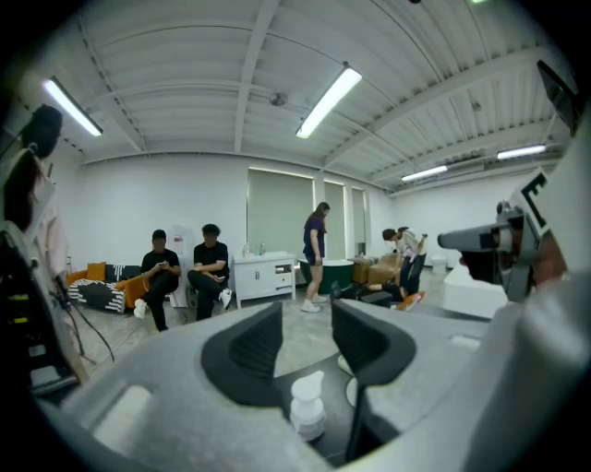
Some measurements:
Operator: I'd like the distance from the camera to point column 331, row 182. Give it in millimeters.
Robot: 3474 mm
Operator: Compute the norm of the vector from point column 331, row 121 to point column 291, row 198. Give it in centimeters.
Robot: 165.7 cm
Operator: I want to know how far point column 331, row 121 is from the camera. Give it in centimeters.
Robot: 181.4 cm
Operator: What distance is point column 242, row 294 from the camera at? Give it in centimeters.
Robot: 184.6 cm
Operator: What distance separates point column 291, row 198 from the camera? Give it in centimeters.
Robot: 294.2 cm
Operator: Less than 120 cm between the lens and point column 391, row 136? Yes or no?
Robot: no
